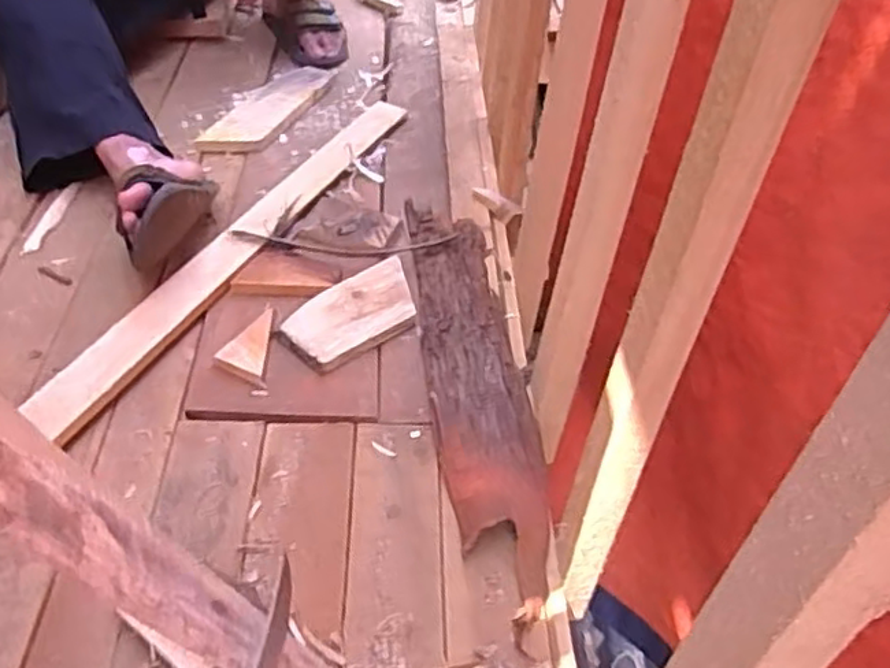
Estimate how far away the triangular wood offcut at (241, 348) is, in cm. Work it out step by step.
Edges: (268, 306), (257, 386)
Actual size ≈ 8.7 cm
Size in pixels = sqrt((268 - 257)^2 + (386 - 306)^2) = 81 px
Focal length ≈ 810 px
Distance from the camera = focal length * actual size / size in pixels = 810 * 8.7 / 81 = 87.0 cm
